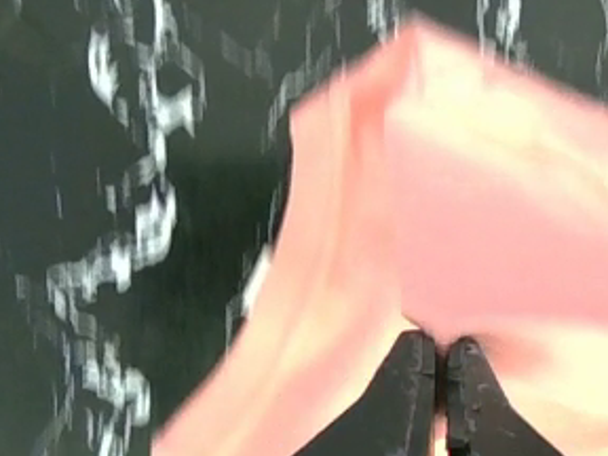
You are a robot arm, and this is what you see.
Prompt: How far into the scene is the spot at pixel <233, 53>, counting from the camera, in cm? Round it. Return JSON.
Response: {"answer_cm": 38}

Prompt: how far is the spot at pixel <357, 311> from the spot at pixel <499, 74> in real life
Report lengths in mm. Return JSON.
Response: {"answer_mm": 121}

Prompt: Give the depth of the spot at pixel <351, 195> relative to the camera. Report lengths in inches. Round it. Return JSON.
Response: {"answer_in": 14}

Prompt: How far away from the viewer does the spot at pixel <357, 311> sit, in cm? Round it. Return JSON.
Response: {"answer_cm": 34}

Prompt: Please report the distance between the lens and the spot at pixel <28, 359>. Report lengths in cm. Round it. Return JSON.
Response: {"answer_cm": 36}

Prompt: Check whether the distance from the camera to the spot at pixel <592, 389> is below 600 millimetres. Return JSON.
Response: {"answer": true}

